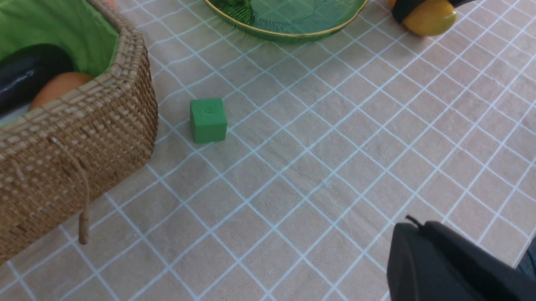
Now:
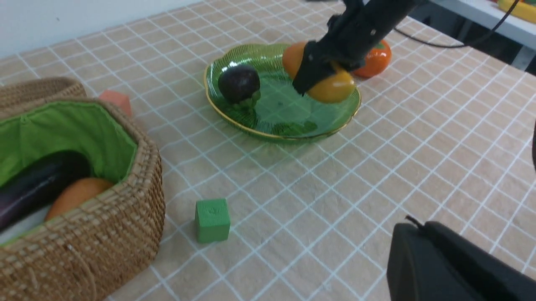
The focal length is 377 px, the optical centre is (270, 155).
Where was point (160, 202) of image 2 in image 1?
[151, 99]
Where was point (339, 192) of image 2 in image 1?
[342, 93]
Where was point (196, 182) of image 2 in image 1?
[189, 82]
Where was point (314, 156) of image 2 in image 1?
[316, 56]
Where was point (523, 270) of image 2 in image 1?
[527, 170]
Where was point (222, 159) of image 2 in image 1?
[217, 59]
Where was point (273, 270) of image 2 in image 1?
[272, 169]
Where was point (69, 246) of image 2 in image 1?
[53, 138]
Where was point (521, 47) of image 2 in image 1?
out of view
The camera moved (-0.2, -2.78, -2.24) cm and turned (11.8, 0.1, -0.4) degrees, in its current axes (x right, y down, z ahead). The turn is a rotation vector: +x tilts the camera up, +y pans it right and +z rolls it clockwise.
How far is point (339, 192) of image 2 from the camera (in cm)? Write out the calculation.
Same point in image 1: (342, 93)
Lens distortion: small
Corrected for the turn = (342, 93) rotated by (-11.8, -0.1, 0.4) degrees = (341, 172)
Disparity in y = 172 - 192 = -20 px
Pixels from centre = 172 - 155 = 17 px
Depth = (focal length × move down - pixels from centre × move ahead) / disparity = (377 × (-2.78) - 17 × (-2.24)) / (-20) = (-1048.06 - (-38.08)) / (-20) = -1009.98 / (-20) = 50.5 cm
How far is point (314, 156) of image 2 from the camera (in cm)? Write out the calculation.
Same point in image 1: (316, 56)
Lens distortion: small
Corrected for the turn = (316, 56) rotated by (-11.8, -0.1, 0.4) degrees = (314, 136)
Disparity in y = 136 - 156 = -20 px
Pixels from centre = 136 - 155 = -19 px
Depth = (focal length × move down - pixels from centre × move ahead) / disparity = (377 × (-2.78) - (-19) × (-2.24)) / (-20) = (-1048.06 - 42.56) / (-20) = -1090.62 / (-20) = 54.5 cm
